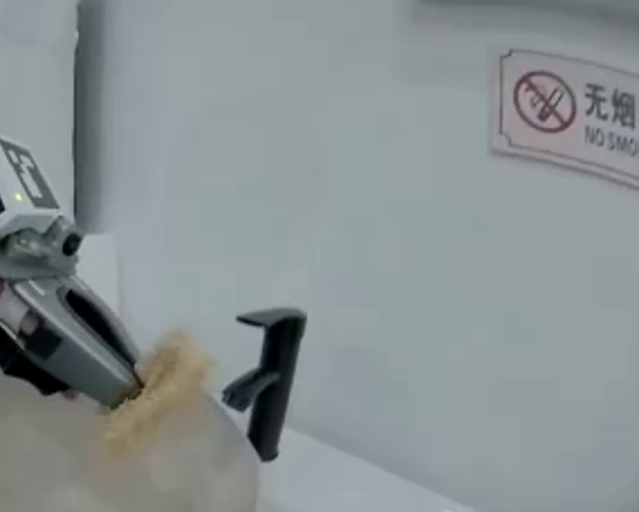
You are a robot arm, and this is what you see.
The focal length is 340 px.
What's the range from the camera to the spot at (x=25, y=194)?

15.3 cm.

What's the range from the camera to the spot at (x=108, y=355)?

16.6 cm.

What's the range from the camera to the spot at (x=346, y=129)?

43.4 cm.

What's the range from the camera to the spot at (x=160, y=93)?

53.2 cm.

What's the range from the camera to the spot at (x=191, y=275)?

50.9 cm.

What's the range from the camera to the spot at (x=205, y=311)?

49.9 cm.

